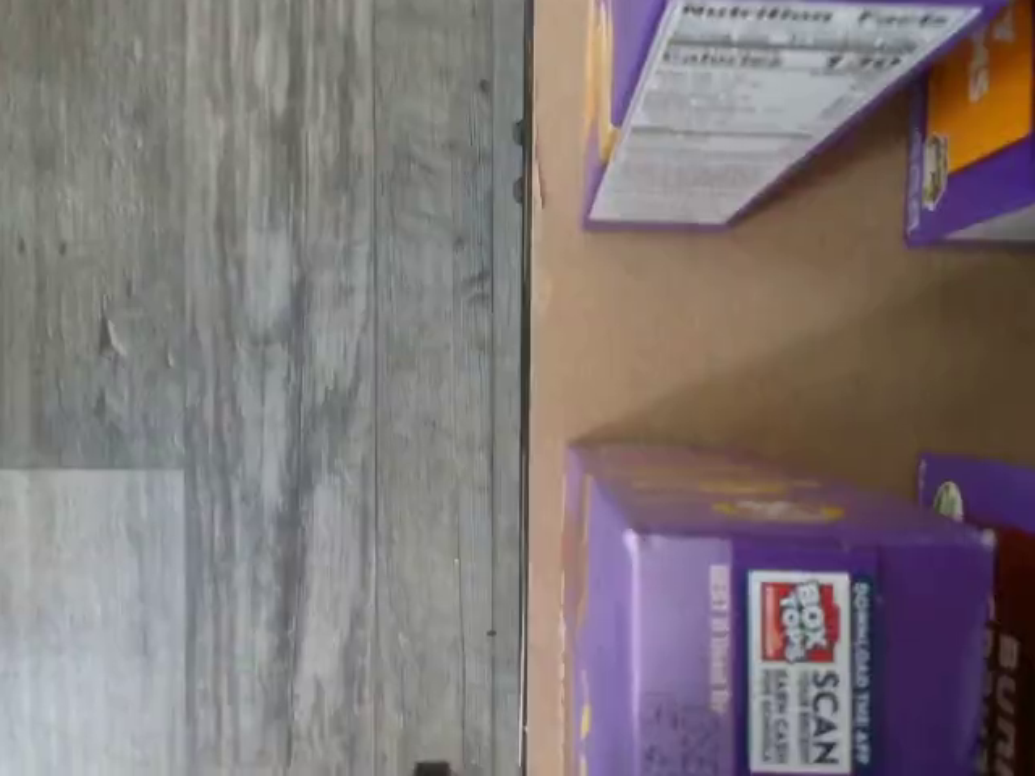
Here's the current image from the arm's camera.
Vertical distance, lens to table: 0.324 m.
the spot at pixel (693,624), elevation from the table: 0.201 m.
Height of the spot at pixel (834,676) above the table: 0.202 m.
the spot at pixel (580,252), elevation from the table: 0.000 m.
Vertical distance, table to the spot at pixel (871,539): 0.199 m.
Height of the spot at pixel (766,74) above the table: 0.164 m.
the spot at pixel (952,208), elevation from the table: 0.036 m.
